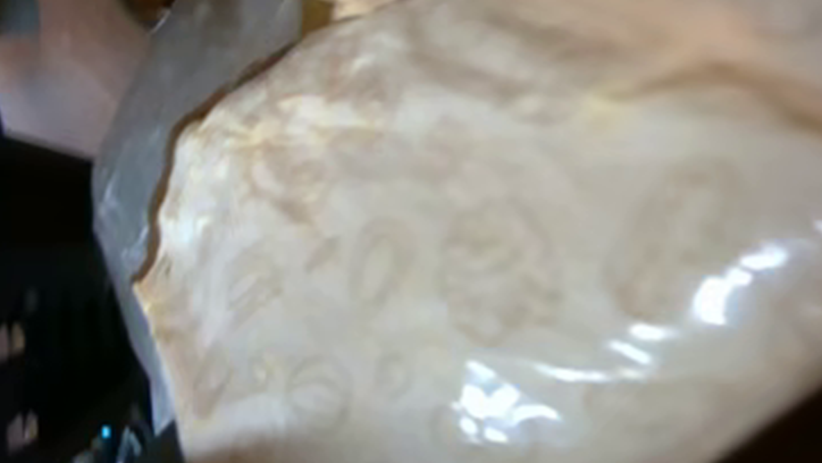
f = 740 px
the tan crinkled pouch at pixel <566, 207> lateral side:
right
